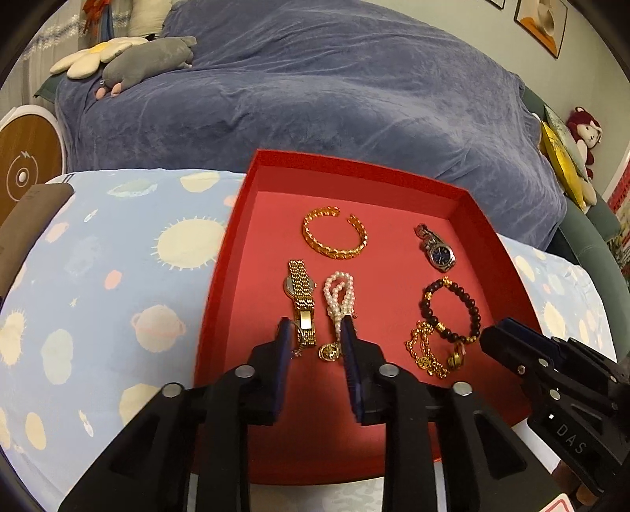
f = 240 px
[request] Find which of pixel 372,422 and the red tray at 492,244 lies farther from the camera.
[reply] the red tray at 492,244
[request] What distance separates pixel 208,69 from the camera? Give it in millimeters.
[reply] 641 millimetres
[request] the camera and pixel 466,291 more than 96 millimetres apart?
[reply] yep
[request] Pixel 445,118 further away than pixel 256,308?
[reply] yep
[request] I need to know: is pixel 355,59 over 2000 millimetres from the camera?
[reply] nope
[request] Looking at this photo, what's the depth of pixel 230,234? Give it in millimeters.
[reply] 144 millimetres
[request] Report the point-to-point distance between pixel 230,234 and the red tray at 492,244. Give it in millimeters.
[reply] 237 millimetres
